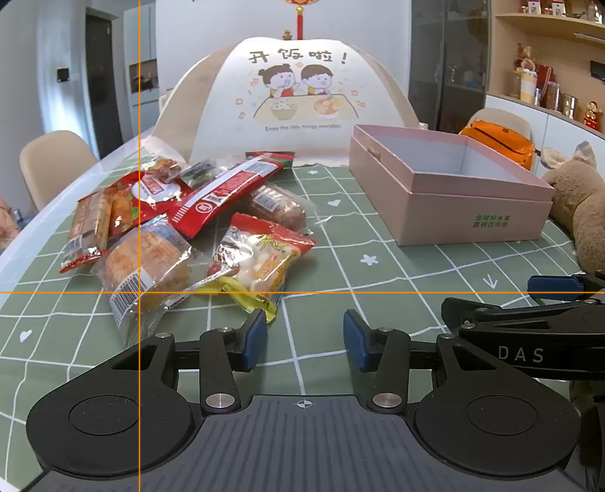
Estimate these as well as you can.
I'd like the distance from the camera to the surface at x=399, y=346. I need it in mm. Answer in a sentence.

I'd say 86 millimetres.

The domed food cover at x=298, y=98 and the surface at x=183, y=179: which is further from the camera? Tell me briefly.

Farther: the domed food cover at x=298, y=98

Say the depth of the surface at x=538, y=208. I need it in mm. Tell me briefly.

Around 224 millimetres.

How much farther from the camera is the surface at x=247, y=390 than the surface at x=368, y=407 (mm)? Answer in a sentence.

The surface at x=247, y=390 is 71 millimetres farther back.

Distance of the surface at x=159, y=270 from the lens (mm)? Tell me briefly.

Looks like 159 millimetres.

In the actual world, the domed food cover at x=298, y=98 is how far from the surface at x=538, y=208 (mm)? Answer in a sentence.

That's roughly 377 millimetres.

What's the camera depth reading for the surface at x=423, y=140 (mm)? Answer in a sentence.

The camera is 372 millimetres from the surface at x=423, y=140.

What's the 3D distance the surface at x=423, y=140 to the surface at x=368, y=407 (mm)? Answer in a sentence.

It's about 406 millimetres.

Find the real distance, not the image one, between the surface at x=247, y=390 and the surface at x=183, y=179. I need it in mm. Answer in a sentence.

I'd say 245 millimetres.

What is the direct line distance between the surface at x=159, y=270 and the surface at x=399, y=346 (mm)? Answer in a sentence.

They're about 142 millimetres apart.

